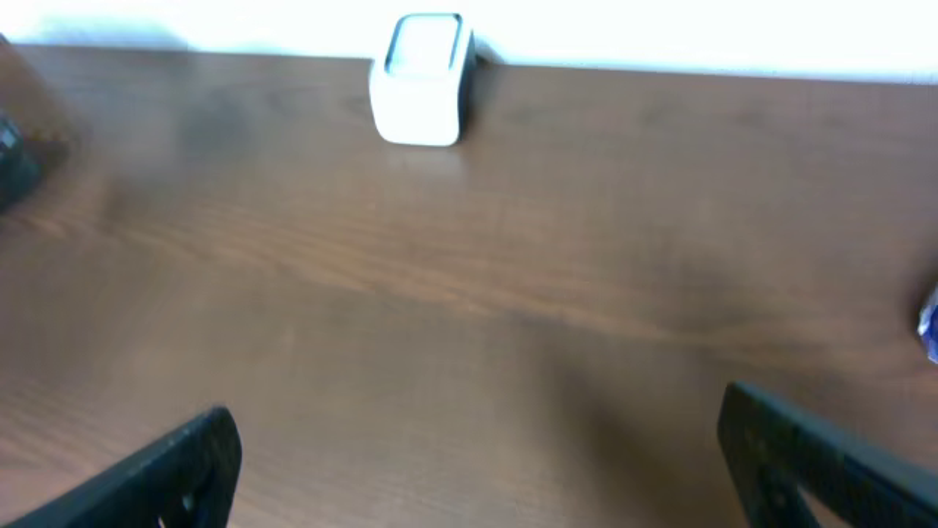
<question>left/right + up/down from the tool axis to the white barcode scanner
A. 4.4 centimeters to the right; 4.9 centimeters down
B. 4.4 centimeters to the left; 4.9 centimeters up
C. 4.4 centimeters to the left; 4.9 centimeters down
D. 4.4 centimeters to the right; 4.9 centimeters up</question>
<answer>B.</answer>
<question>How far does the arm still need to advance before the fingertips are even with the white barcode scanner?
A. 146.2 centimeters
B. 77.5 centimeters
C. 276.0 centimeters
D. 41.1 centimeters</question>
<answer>D.</answer>
